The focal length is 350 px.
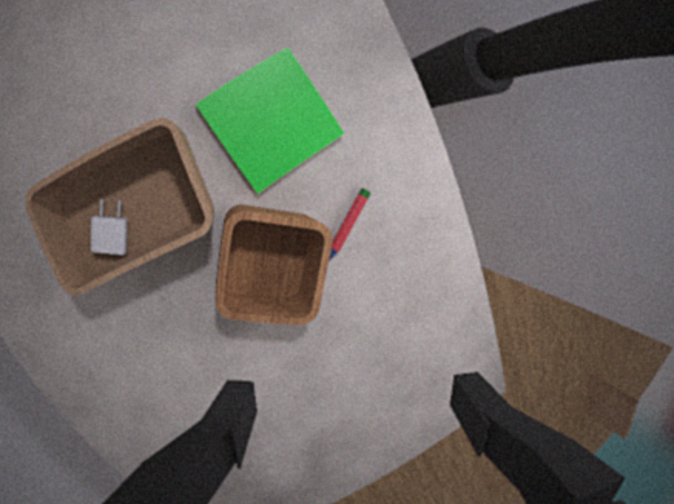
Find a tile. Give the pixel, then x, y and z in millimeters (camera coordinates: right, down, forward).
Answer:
(270,119), at (-63, -125, 307)

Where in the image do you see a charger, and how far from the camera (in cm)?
(110, 231), 27.4 cm

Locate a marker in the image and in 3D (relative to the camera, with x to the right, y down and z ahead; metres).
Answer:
(349,221), at (0.013, -0.032, 0.354)

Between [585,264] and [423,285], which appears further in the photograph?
[585,264]

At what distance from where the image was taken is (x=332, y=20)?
309 mm

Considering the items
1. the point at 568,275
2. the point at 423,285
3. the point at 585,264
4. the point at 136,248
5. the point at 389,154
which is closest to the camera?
the point at 136,248

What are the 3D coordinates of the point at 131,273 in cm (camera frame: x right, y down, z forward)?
(-20.5, 2.3, 30.5)

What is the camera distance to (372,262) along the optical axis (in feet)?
1.268

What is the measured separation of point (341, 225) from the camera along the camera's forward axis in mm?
357

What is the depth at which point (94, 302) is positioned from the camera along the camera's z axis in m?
0.297

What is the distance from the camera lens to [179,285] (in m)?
0.324

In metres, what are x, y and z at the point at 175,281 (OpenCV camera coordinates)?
(-0.162, 0.030, 0.322)

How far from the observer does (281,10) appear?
290 mm

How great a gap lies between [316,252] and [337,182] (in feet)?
0.263

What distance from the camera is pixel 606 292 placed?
0.529m

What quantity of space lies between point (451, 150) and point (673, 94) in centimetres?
56.7

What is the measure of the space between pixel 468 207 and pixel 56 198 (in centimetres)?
86.8

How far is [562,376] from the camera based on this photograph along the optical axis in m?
2.087

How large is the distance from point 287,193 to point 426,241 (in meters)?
0.174

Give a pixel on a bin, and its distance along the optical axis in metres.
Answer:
(272, 265), 0.348 metres
